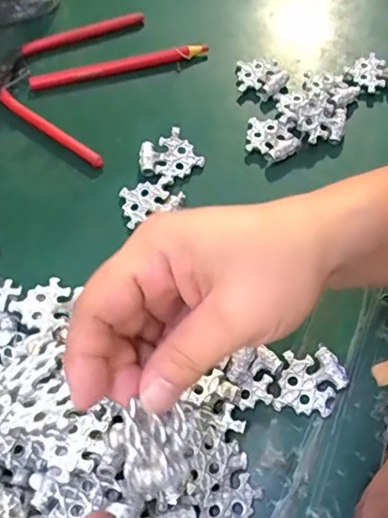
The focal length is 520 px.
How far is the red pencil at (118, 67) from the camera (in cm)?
41.5
